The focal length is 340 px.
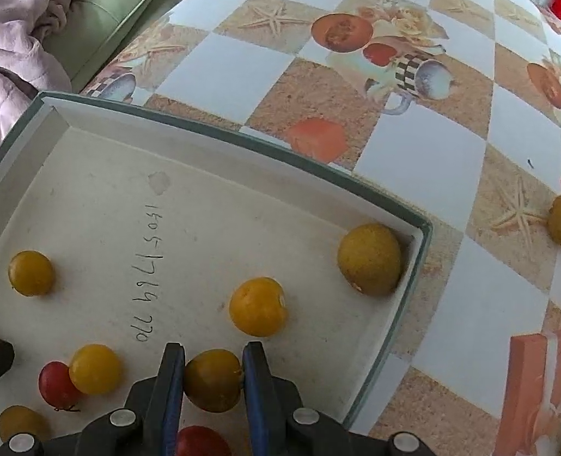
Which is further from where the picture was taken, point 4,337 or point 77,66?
point 77,66

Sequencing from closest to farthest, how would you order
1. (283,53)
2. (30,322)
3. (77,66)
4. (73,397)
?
(73,397), (30,322), (283,53), (77,66)

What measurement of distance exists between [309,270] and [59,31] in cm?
59.7

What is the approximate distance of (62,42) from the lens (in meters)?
0.426

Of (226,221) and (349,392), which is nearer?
(349,392)

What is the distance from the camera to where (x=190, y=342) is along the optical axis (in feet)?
0.411

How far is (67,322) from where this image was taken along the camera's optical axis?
5.03 inches

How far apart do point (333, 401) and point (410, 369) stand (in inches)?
1.42

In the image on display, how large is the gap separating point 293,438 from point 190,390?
0.154ft

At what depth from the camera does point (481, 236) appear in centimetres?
14.5

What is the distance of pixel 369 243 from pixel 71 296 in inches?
5.23

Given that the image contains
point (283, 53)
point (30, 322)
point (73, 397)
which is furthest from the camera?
point (283, 53)

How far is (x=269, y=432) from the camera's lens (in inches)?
2.67

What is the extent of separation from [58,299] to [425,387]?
173mm

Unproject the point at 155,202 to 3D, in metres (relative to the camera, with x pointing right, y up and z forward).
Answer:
(-0.058, 0.013, 0.149)

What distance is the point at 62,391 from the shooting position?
0.340 feet

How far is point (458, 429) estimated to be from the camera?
112mm

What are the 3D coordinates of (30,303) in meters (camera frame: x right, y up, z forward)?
(-0.125, -0.036, 0.132)

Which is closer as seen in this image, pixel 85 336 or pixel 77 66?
pixel 85 336

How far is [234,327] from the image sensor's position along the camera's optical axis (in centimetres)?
12.8

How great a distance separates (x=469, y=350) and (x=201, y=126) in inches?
5.86

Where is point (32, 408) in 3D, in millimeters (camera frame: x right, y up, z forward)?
(-117, -86, 111)

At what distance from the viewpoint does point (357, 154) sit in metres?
0.164
